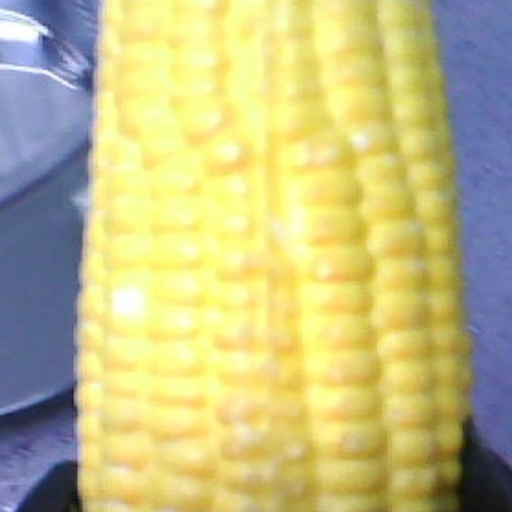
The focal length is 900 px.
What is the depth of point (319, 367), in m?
0.093
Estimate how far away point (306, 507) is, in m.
0.090
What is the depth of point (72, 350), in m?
0.322
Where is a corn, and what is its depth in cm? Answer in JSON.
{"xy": [273, 343], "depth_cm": 9.1}
